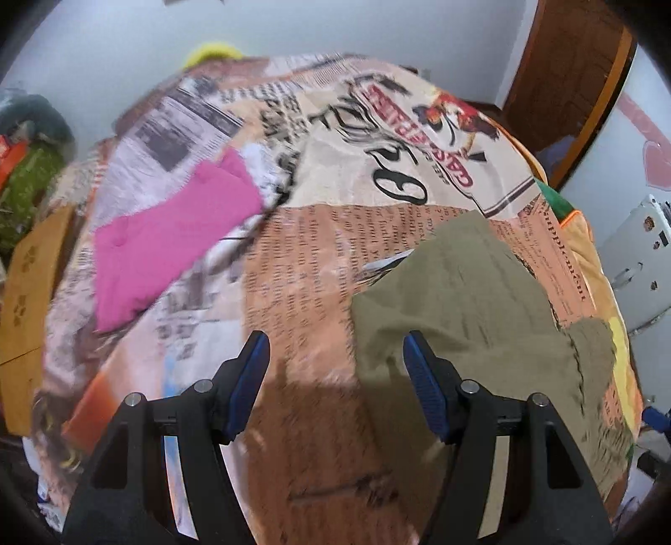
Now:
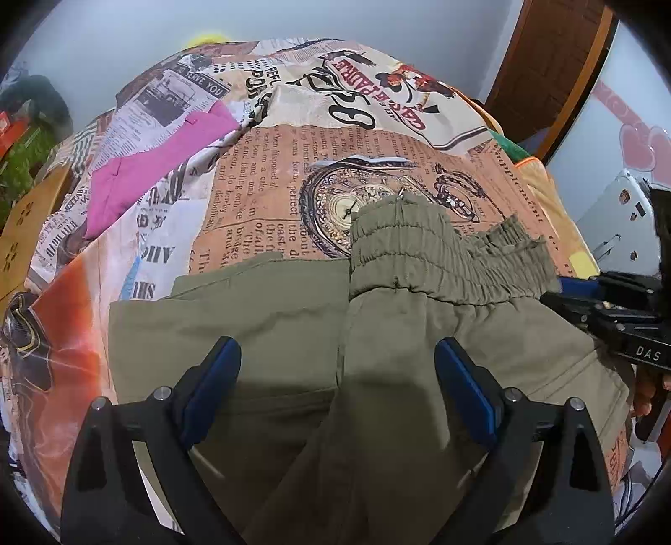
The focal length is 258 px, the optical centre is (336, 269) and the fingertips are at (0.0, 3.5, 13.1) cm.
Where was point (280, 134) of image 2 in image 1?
[318, 221]
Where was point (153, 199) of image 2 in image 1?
[170, 307]
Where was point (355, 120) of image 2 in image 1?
[405, 193]
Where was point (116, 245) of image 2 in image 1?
[138, 357]
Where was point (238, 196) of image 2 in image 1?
[278, 318]
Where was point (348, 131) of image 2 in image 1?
[399, 211]
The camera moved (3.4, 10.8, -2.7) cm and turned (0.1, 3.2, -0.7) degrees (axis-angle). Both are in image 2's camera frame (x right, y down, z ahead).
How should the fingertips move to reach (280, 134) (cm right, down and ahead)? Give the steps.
In image 1: (318, 221)
Lens distortion: too large to triangulate
Depth ≈ 25.8 cm
Right of the camera ≈ -6.4 cm
Down from the camera ≈ -15.4 cm
From the fingertips = (right, down, depth) - fingertips = (-6.4, -15.4, 25.8) - (0.0, 3.5, 13.1) = (-6.4, -18.9, 12.7) cm
Is that point where the fingertips would close? no
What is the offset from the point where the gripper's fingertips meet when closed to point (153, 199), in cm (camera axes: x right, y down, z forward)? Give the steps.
In image 1: (170, 307)
Lens distortion: too large to triangulate
Depth ≈ 21.7 cm
Right of the camera ≈ -19.7 cm
Down from the camera ≈ -7.6 cm
From the fingertips = (right, down, depth) - fingertips = (-19.7, -7.6, 21.7) - (0.0, 3.5, 13.1) = (-19.7, -11.1, 8.6) cm
Is that point where the fingertips would close? no
